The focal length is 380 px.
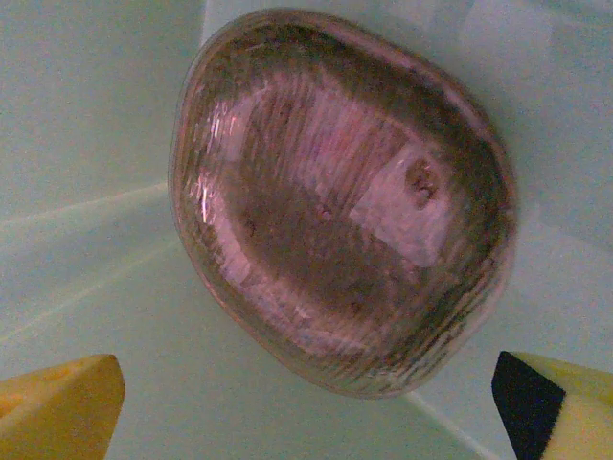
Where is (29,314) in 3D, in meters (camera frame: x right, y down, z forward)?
(-0.129, 0.040, 0.176)

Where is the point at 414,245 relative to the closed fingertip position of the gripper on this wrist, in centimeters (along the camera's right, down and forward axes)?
(4.3, -2.9, 5.6)

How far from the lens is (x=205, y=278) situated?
21.2 centimetres

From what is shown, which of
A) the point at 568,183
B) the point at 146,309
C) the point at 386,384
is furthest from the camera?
the point at 146,309

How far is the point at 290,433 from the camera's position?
6.74 inches

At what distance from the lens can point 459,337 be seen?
15.6 centimetres

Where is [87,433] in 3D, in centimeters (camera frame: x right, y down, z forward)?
(-4.6, 4.3, 8.0)

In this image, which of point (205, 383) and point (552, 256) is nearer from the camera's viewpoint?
point (552, 256)

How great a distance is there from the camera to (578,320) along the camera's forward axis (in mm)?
137

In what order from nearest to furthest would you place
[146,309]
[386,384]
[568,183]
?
1. [568,183]
2. [386,384]
3. [146,309]

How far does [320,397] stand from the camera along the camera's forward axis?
188 mm

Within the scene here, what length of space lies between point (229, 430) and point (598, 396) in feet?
0.468

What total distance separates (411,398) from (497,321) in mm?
69

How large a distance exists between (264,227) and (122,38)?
0.106 metres

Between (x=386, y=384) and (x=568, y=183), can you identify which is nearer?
(x=568, y=183)

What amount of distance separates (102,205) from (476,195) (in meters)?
0.187

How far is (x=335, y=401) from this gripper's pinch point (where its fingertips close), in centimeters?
10.8

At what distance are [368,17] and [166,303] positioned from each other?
0.549 ft

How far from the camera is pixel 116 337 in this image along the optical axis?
0.599 ft

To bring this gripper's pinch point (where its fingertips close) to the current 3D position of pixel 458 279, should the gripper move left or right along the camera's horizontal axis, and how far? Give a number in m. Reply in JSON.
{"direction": "right", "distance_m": 0.057}

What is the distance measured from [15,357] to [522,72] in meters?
0.228

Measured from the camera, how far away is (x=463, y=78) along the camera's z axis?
0.130 metres

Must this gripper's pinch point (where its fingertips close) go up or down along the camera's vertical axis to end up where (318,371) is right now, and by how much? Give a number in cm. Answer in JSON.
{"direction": "down", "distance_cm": 3.6}

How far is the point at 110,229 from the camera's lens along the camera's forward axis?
21.2 centimetres

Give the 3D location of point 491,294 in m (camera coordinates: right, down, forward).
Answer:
(0.073, 0.024, 0.143)

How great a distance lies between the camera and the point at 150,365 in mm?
177
